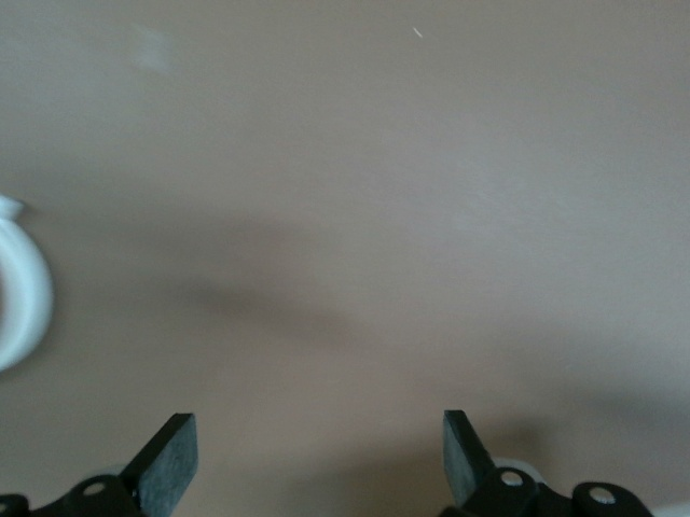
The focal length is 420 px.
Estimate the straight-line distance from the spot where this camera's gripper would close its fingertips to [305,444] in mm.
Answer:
248

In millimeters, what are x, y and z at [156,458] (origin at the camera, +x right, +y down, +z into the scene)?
(-55, 56, 119)

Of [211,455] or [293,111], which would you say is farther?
[211,455]

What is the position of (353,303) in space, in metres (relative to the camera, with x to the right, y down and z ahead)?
(0.004, 0.035, 0.368)

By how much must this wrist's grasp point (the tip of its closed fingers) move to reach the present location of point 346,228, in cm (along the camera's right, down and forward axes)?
(0.9, -9.2, 19.3)

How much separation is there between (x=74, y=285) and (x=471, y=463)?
364 mm

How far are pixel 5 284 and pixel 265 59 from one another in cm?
27.9

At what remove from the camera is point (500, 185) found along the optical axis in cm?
35.6

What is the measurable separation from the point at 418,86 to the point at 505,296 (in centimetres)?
19.5

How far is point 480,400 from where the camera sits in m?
0.386

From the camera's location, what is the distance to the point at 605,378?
1.270ft

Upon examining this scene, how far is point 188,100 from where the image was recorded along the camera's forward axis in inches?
13.26

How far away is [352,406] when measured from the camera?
0.382 metres

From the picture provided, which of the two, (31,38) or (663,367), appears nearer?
(31,38)

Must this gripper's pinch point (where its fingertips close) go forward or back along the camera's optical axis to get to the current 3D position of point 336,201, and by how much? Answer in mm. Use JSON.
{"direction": "forward", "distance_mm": 190}

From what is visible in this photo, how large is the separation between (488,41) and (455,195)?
12.7cm

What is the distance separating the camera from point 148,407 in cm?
37.5

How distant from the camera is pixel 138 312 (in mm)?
362

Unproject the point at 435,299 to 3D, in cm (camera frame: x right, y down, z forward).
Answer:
(7.7, 3.3, 37.0)

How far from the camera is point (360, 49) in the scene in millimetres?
335

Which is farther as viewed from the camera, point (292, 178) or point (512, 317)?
point (512, 317)

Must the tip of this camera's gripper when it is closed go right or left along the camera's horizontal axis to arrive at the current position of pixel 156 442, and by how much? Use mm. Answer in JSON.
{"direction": "left", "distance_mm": 48}

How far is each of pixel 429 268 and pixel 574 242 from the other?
0.427 feet

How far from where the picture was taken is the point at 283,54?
33.4cm

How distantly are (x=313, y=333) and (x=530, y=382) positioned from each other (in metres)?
0.207
